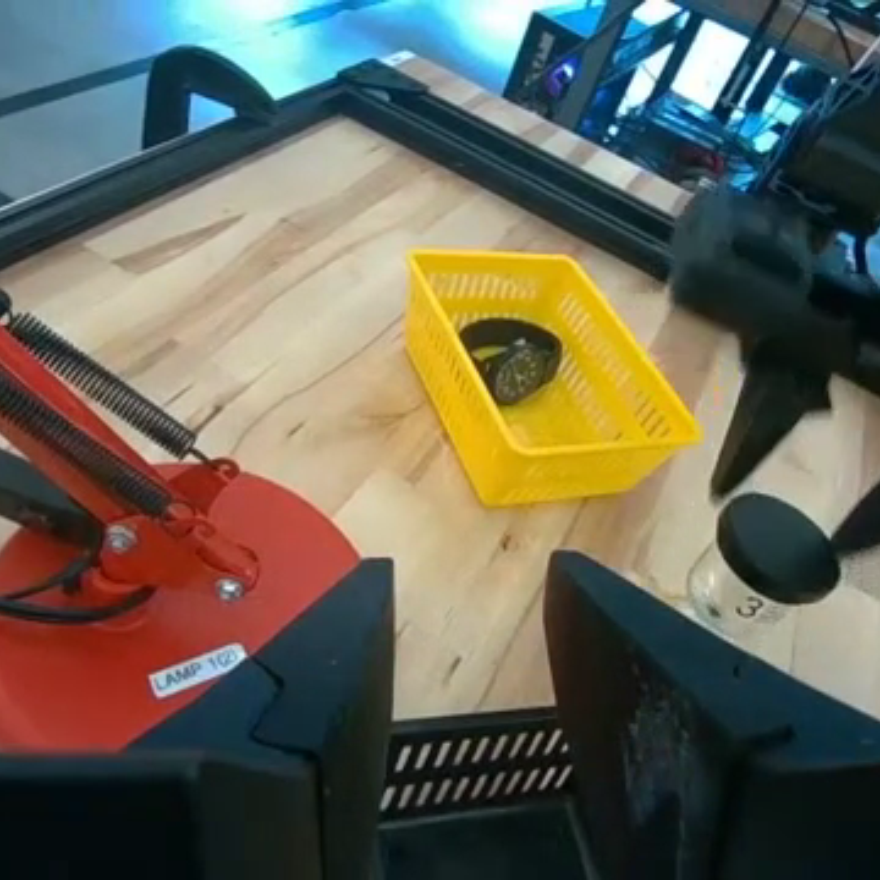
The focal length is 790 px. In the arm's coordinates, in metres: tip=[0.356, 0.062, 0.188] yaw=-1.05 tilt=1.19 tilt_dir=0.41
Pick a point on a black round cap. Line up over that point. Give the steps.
Black round cap: pixel (773, 546)
Going straight down, the gripper lands: below the image
Gap right in the image ≈ 0.152 m
Gap up in the image ≈ 0.117 m
Image right, in the arm's axes = (cos(yaw), sin(yaw)) = (cos(-1.05), sin(-1.05)) = (0.498, -0.867)
Image up, in the arm's axes = (-sin(yaw), cos(yaw)) = (0.867, 0.498)
Move = gap right × image right + gap up × image up = 0.152 × (0.498, -0.867) + 0.117 × (0.867, 0.498) = (0.177, -0.074) m
Goal = tip + move = (0.356, 0.062) + (0.177, -0.074) = (0.533, -0.012) m
Length of the move = √(0.177² + (-0.074)²) = 0.192 m
Lined up to begin with (within 0.02 m)? 0.192 ≥ 0.02, so no
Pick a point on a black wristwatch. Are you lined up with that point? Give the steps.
Black wristwatch: pixel (512, 350)
Going straight down, the gripper lands: below the image
Gap right in the image ≈ 0.091 m
Gap up in the image ≈ 0.287 m
Image right, in the arm's axes = (cos(yaw), sin(yaw)) = (cos(-1.05), sin(-1.05)) = (0.498, -0.867)
Image up, in the arm's axes = (-sin(yaw), cos(yaw)) = (0.867, 0.498)
Move = gap right × image right + gap up × image up = 0.091 × (0.498, -0.867) + 0.287 × (0.867, 0.498) = (0.294, 0.064) m
Goal = tip + move = (0.356, 0.062) + (0.294, 0.064) = (0.650, 0.126) m
Length of the move = √(0.294² + 0.064²) = 0.301 m
Lined up (within 0.02 m)? 0.301 ≥ 0.02, so no
